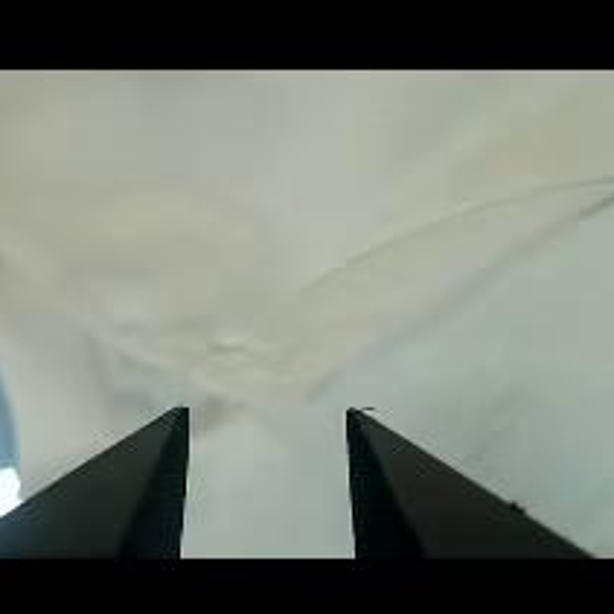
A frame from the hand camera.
Input: How far does the camera sit from the surface at [199, 533] (centimetres)? Tell me briefly.
Output: The surface at [199, 533] sits about 26.8 centimeters away.
Input: Who's closer to the camera, the surface at [24, 484] or the surface at [42, 237]? Tell me briefly.
Output: The surface at [42, 237], I think.
Input: If I'm looking through this camera, how far away is the surface at [97, 190] (centimetres)? Tell me briefly.
Output: The depth is 18.8 centimeters.
Input: Is the surface at [347, 170] out past 40 centimeters from the camera?
Output: no
Input: I'd like the distance from the camera to the surface at [216, 248]. Use centimetres. Tell me briefly.
Output: Estimated at 20.8 centimeters.
Input: What's the distance to the surface at [205, 129] from the camera position (centimetres)? Tell me briefly.
Output: 18.8 centimeters.
Input: Determine the distance from the surface at [24, 484] to the surface at [97, 190]. Use centimetres. Tell me briefly.
Output: Close to 10.8 centimeters.
